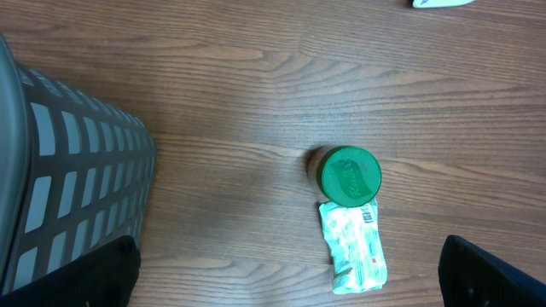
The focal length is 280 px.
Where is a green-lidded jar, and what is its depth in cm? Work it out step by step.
Location: (344, 169)
Endpoints: (345, 146), (345, 205)
Size in pixels = 205 - 146 = 59 px
Physical size ≈ 6.3 cm
Distance = focal length * physical size / size in pixels = 280 * 6.3 / 59 = 29.9 cm
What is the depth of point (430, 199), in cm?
38.7
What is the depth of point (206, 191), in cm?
36.9
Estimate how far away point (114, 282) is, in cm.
8.0
